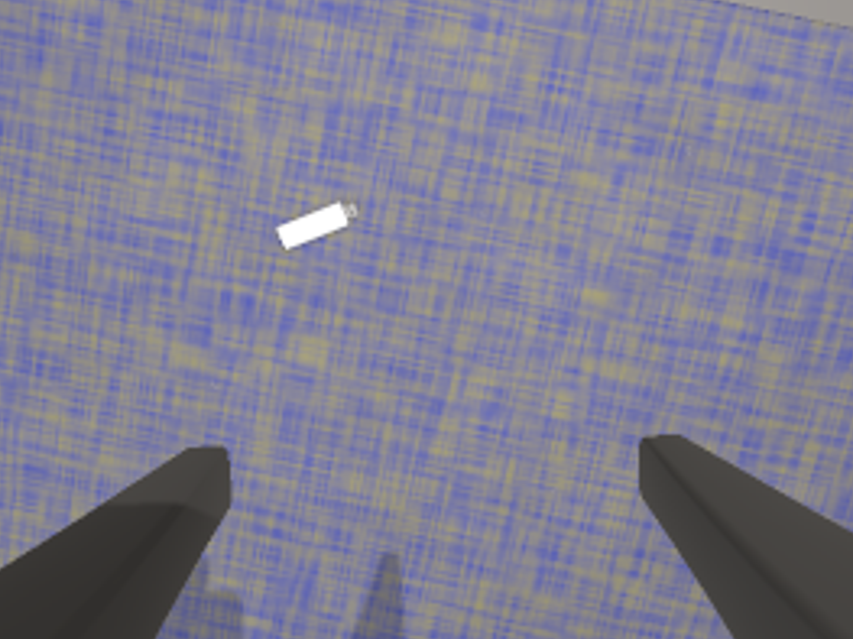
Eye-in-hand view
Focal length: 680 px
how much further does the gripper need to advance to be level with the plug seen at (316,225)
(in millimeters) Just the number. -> 270
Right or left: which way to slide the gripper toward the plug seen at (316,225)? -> left
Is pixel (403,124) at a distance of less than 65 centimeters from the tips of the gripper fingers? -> yes
